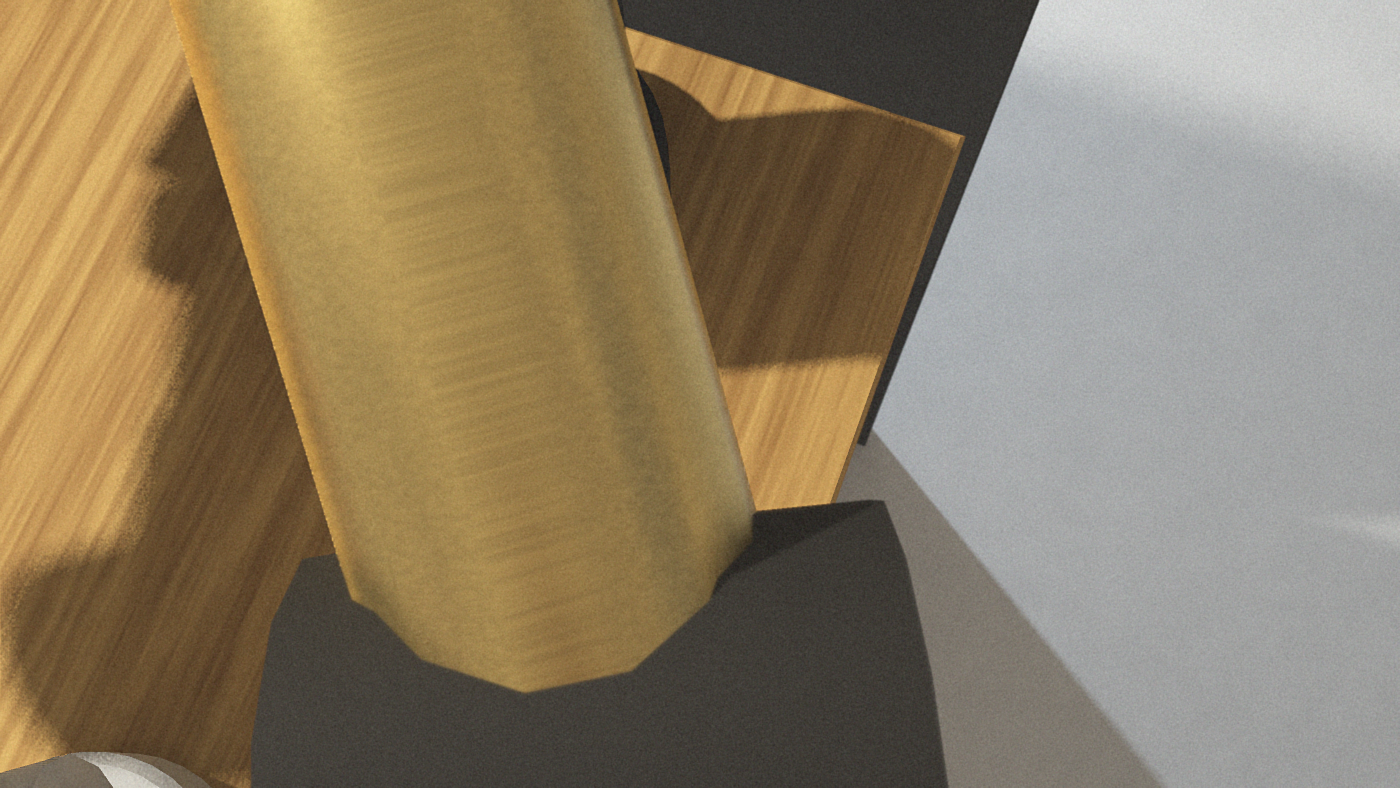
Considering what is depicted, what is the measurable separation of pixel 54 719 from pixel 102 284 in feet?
0.58

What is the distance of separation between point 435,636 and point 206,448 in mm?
349

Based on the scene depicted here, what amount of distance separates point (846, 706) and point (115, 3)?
20.61 inches

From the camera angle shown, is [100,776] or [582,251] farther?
[100,776]

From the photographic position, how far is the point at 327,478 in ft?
0.76

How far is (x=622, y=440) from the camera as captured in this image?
0.22m

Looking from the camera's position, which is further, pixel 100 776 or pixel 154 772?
pixel 154 772

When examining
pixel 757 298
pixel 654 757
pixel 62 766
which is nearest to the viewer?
pixel 654 757

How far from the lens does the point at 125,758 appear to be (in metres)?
0.47

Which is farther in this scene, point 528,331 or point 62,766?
point 62,766

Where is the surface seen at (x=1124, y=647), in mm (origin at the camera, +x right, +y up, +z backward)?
(389, -232, -1222)

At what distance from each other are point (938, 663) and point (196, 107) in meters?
0.86

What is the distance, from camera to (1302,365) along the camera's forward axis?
1.29 m

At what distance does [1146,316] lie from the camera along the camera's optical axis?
1.31 metres

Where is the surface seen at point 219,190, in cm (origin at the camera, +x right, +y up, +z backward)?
(-20.4, 8.6, -56.7)

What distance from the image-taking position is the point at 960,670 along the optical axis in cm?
121.9

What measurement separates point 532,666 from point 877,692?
56 millimetres

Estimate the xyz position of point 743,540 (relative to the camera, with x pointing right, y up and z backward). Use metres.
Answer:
(0.008, -0.026, -0.240)

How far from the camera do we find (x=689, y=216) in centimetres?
55.8

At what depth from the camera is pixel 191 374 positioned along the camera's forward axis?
1.784 ft

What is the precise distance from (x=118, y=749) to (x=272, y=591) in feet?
0.26

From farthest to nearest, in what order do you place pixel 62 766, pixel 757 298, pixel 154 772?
1. pixel 757 298
2. pixel 154 772
3. pixel 62 766

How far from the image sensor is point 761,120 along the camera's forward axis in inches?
22.43
